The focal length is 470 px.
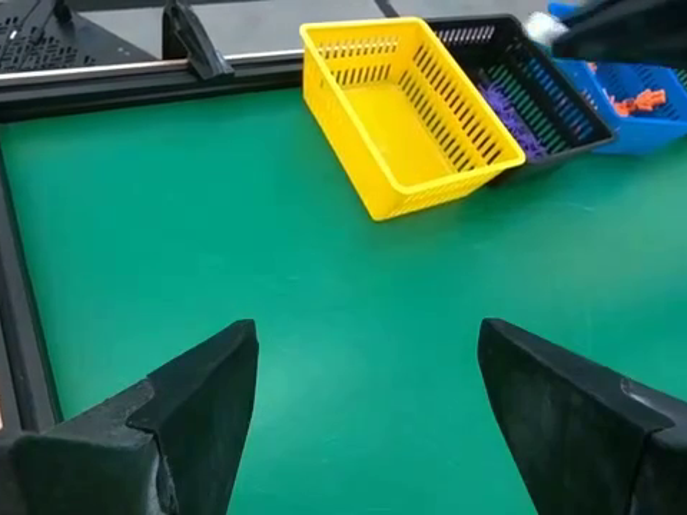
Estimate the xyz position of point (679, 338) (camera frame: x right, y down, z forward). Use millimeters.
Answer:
(260, 63, 366)

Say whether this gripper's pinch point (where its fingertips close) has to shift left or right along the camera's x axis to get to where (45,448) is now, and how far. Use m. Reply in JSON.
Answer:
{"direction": "left", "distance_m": 0.031}

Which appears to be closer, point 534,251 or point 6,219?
point 6,219

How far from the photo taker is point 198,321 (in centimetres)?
25.4

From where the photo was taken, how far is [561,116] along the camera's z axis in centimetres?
40.0

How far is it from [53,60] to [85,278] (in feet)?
1.671

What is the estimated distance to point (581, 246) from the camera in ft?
1.253

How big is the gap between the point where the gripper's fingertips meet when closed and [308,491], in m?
0.156

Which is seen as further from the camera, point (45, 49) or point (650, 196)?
point (45, 49)

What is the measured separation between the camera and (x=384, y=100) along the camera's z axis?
38.5 cm

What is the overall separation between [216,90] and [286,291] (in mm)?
161

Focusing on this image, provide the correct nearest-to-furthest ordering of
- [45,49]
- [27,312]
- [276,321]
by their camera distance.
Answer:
[27,312] → [276,321] → [45,49]

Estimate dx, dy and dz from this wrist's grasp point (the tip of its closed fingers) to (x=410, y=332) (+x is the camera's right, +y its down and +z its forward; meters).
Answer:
(0.036, 0.027, 0.183)

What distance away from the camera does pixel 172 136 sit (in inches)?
12.13

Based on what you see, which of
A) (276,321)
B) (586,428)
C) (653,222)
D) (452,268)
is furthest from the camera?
(653,222)

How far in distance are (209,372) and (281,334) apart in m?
0.193

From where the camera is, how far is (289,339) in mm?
266

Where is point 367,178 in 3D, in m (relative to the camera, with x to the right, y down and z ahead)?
(0.015, -0.053, 0.312)

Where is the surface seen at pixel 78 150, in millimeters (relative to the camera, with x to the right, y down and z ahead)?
(-165, -66, 281)

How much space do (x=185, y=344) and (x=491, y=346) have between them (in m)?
0.189

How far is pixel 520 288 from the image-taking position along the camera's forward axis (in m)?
0.340

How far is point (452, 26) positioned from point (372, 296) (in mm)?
251

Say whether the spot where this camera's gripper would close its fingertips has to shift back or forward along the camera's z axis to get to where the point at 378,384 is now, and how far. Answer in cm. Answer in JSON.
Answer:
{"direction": "forward", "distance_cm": 16.0}

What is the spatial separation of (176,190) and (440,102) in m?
0.210

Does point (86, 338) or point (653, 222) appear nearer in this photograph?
point (86, 338)

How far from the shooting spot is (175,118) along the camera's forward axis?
0.317 metres

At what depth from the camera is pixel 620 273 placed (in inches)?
14.98
